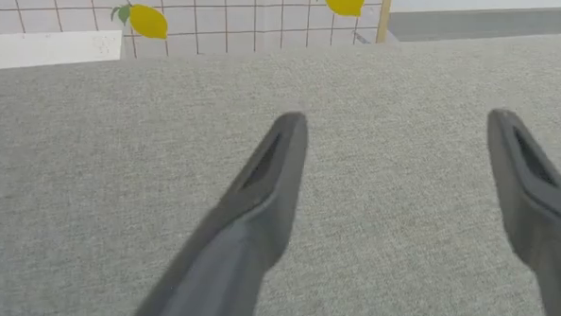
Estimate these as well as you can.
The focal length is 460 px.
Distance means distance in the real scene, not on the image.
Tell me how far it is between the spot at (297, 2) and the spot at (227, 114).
Looks like 540 millimeters.
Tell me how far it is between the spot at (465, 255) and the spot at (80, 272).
Looks like 143 millimeters.
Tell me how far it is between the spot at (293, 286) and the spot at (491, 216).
Looks like 96 millimeters.
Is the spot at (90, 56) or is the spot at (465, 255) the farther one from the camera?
The spot at (90, 56), I'd say.
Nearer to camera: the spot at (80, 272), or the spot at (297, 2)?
The spot at (80, 272), it seems.
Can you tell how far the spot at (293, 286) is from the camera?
The spot at (293, 286) sits about 177 millimeters away.
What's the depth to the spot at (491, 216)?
Its depth is about 204 millimeters.
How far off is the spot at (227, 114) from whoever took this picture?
It's about 255 millimeters away.
